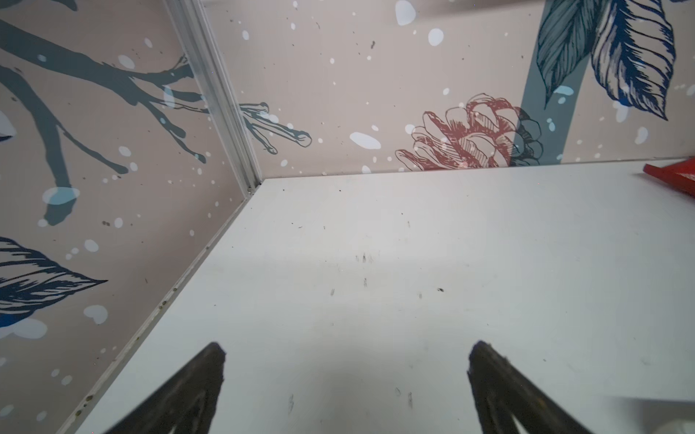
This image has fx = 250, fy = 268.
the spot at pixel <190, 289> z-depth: 0.322 m
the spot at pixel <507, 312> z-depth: 0.246 m
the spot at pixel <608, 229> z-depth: 0.310 m
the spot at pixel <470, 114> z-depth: 0.453 m
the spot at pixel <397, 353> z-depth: 0.230 m
